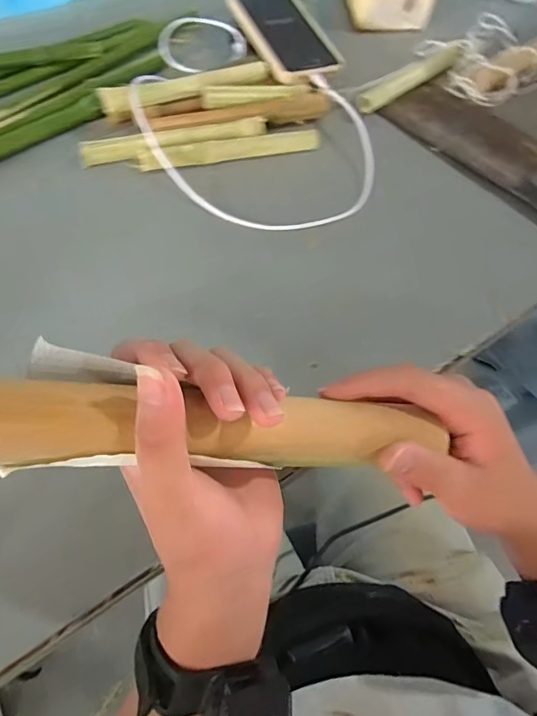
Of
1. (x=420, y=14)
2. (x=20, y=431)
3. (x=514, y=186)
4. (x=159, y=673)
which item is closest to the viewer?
(x=20, y=431)

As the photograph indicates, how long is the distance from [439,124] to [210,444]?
462 mm

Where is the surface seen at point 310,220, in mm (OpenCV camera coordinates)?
(40, -134, 436)

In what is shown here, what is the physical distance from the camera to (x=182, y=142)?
0.439 m

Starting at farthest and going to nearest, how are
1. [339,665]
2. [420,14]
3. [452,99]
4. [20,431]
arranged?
[420,14] > [452,99] > [339,665] > [20,431]

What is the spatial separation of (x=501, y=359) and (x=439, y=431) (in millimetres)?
614

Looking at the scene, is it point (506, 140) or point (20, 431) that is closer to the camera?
point (20, 431)

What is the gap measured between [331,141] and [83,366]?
37.8 centimetres

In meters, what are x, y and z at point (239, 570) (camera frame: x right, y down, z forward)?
(-0.014, 0.097, 0.219)

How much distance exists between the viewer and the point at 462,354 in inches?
14.69

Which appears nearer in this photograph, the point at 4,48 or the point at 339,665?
the point at 339,665

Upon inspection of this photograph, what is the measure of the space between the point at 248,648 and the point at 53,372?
183 mm

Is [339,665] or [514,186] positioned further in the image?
[514,186]

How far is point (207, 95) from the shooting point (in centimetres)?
47.0

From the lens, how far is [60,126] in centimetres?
45.6

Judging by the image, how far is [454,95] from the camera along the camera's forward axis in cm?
52.3

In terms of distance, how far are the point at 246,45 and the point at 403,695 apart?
25.59 inches

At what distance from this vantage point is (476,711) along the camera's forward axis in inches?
13.65

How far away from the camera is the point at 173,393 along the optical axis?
0.595 feet

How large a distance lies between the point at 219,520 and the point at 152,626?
95 mm

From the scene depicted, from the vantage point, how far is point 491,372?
0.827 metres

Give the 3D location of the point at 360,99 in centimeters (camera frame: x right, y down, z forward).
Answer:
(9.9, -28.1, 48.1)

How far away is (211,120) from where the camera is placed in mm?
460
